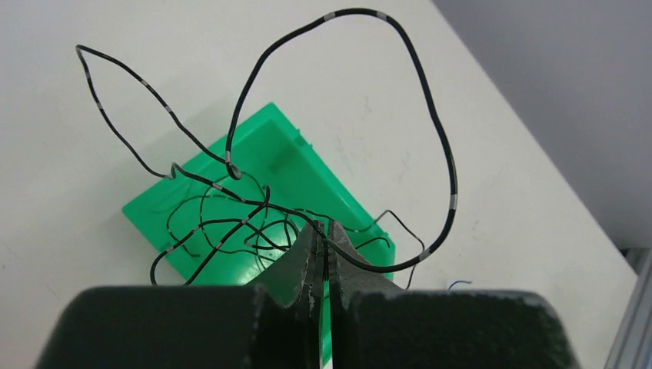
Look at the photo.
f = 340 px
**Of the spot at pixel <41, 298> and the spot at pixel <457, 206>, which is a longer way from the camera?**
the spot at pixel <457, 206>

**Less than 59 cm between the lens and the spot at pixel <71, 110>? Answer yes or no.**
yes

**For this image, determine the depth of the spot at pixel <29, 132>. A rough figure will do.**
25 cm

